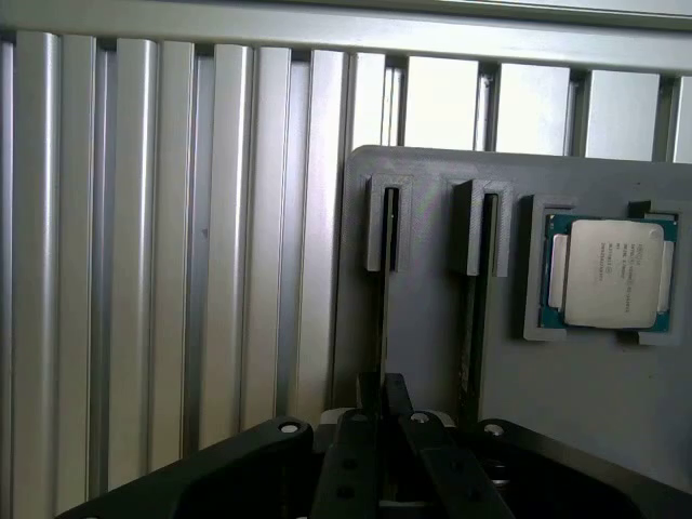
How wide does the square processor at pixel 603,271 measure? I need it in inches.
Maybe 2.0 in.

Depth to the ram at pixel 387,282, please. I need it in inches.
6.1 in.

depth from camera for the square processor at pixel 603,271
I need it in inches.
Roughly 6.4 in from the viewpoint.

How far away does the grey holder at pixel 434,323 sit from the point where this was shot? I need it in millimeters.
The depth is 177 mm.

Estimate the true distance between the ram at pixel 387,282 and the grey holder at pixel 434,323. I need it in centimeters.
3.6 cm

